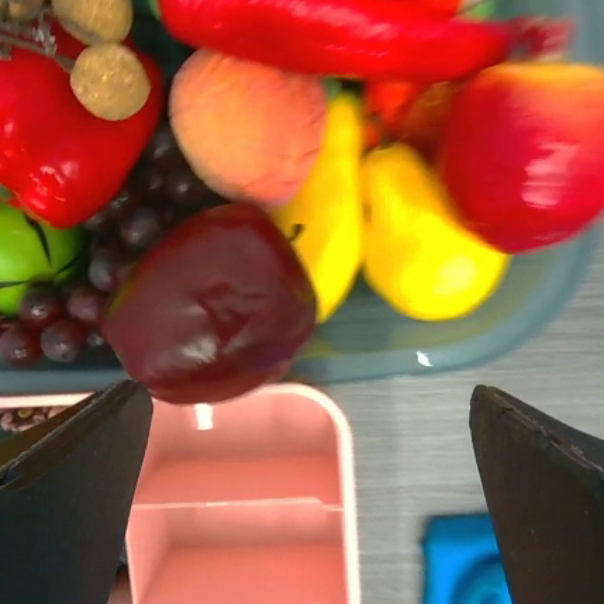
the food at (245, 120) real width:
6.0 cm.
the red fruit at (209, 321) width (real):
7.9 cm.
